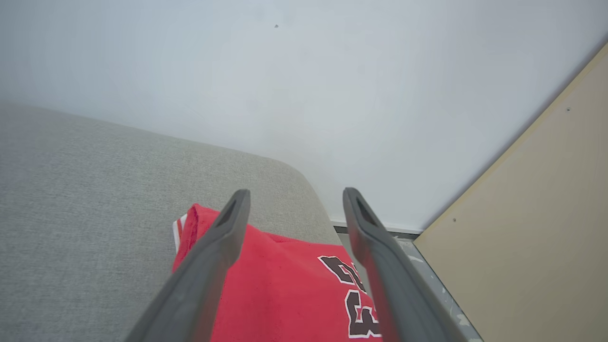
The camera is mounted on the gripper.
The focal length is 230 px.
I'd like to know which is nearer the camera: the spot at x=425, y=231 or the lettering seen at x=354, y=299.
the lettering seen at x=354, y=299
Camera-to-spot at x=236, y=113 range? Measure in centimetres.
50.7 cm
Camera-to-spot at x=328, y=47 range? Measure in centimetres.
47.5 cm
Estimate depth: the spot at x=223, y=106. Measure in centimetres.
49.1 cm
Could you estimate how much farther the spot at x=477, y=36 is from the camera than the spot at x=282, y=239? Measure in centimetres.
26.4 cm
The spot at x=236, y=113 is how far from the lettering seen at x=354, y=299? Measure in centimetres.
43.6 cm
